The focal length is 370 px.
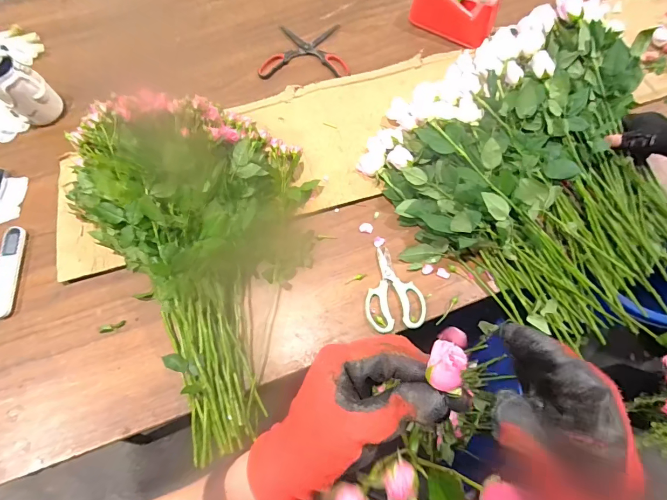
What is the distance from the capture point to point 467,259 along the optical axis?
0.69m

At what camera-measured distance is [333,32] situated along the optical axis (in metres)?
0.98

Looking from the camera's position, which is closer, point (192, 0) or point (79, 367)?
point (79, 367)

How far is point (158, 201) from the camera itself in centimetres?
57.5

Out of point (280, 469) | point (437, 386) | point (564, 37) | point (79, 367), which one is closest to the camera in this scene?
point (437, 386)

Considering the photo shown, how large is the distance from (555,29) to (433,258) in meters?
0.55

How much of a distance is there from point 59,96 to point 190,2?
44.4 centimetres

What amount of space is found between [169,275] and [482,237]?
0.55 meters

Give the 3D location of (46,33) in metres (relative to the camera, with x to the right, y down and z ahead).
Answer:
(-0.793, -0.599, 1.011)

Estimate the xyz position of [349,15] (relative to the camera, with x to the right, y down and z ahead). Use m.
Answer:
(0.045, -0.648, 1.007)

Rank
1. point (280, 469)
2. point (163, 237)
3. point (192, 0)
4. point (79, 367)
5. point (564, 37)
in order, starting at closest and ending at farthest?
point (280, 469), point (163, 237), point (79, 367), point (564, 37), point (192, 0)

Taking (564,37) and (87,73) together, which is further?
(87,73)

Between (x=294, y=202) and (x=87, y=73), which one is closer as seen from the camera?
(x=294, y=202)

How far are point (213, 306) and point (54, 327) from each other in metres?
0.33

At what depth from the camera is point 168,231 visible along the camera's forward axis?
1.856 feet

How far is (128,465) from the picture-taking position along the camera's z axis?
1.25 m

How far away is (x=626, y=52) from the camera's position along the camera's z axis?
0.72 metres

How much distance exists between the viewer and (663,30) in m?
0.89

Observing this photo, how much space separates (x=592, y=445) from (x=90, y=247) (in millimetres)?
814

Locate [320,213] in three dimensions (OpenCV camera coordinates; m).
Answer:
(-0.026, -0.072, 0.719)

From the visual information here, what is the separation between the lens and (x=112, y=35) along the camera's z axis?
1.00 metres

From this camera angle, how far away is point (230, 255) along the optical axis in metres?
0.62

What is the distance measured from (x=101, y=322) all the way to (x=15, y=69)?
1.923ft
